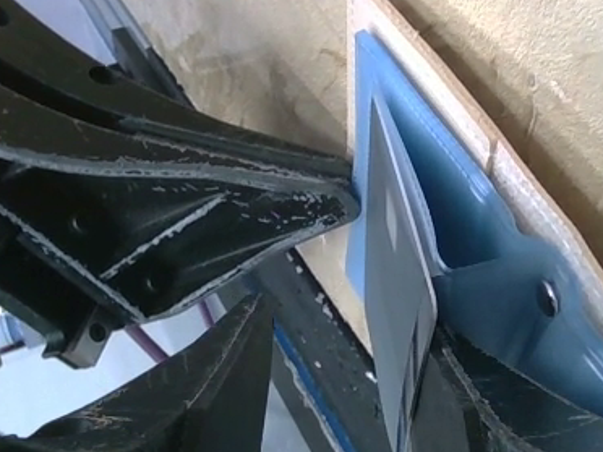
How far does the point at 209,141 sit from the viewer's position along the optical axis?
17.5cm

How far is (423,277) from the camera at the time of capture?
120mm

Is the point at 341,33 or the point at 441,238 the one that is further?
the point at 341,33

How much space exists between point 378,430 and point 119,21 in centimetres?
36.7

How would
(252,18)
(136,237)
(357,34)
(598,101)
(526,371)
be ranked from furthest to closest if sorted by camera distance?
(252,18)
(136,237)
(357,34)
(526,371)
(598,101)

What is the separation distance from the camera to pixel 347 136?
0.18m

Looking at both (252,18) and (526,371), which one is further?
(252,18)

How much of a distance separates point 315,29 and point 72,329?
0.379ft

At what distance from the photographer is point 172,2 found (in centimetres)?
32.4

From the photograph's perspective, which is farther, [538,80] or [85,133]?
[85,133]

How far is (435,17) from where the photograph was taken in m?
0.13

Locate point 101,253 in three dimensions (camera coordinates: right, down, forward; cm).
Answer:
(-5.8, 0.8, 18.9)

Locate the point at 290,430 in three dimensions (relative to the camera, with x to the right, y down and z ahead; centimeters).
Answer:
(-0.5, 10.9, 34.0)

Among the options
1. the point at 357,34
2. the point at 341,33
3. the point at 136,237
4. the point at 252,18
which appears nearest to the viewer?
the point at 357,34

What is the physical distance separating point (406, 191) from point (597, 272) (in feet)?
0.14

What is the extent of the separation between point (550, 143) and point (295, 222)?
0.08 metres

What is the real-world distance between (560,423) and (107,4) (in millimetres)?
495

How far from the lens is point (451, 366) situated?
0.10m

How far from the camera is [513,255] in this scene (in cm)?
11.5

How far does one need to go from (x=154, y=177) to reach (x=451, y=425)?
0.362 feet

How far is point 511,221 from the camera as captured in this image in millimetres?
114

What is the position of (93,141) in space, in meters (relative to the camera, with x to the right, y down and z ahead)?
(-0.054, -0.022, 0.168)

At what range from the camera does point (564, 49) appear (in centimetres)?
10.0
